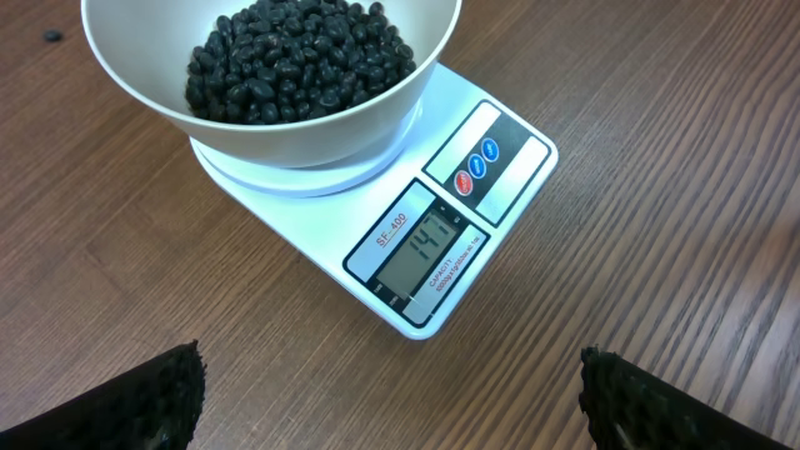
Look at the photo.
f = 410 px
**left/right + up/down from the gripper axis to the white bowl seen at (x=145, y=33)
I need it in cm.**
The alignment correction needed for the white bowl seen at (x=145, y=33) in the gripper's frame is 13.0 cm to the left and 7.1 cm up.

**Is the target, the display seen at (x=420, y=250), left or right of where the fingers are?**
Right, as far as I can tell.

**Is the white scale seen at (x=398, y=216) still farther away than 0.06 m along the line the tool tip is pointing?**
Yes

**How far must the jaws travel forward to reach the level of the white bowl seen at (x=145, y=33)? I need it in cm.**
About 15.7 cm, forward only.

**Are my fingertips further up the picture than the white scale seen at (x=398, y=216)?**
No.

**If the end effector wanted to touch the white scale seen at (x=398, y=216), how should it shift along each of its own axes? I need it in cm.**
Move 0.1 cm to the left, 2.4 cm down and 13.8 cm forward.

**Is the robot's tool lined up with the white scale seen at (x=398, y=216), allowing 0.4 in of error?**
No

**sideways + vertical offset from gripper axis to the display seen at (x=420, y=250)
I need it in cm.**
To center the display seen at (x=420, y=250) on the tool axis, the gripper moves 1.1 cm to the right and 3.9 cm down.

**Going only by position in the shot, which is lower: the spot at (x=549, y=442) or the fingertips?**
The spot at (x=549, y=442) is lower in the shot.

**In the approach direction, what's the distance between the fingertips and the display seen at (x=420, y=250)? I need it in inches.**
Close to 5.0 in.

